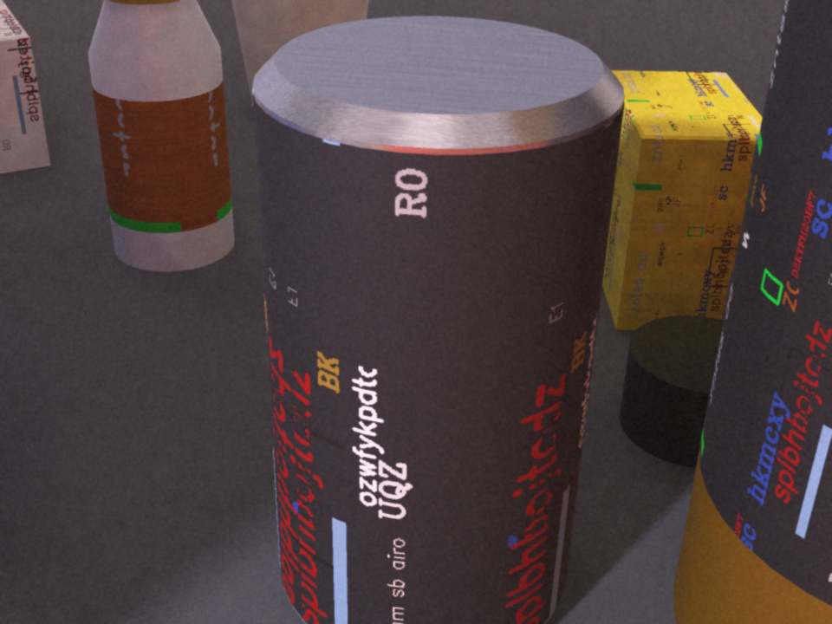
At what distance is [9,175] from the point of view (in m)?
0.45

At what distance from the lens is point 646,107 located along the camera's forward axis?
0.34 meters

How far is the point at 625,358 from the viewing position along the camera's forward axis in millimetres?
333

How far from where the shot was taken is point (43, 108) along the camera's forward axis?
0.52 meters

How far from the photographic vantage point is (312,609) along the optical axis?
0.23 meters

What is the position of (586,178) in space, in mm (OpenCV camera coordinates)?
(28, -22, 177)

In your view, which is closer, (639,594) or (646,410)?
(639,594)

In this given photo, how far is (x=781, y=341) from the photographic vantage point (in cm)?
18.2

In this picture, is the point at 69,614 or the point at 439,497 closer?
the point at 439,497

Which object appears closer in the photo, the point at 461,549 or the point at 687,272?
the point at 461,549

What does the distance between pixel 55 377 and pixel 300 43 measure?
0.538ft

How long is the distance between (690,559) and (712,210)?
0.434 ft

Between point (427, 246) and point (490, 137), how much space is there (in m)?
0.02

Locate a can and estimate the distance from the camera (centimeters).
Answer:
[431,311], 17.7 centimeters

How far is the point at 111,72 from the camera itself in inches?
13.51

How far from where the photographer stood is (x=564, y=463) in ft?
0.69

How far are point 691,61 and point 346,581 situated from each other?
47.4 cm

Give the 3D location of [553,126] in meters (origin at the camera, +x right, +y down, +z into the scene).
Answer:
(0.022, -0.029, 0.168)
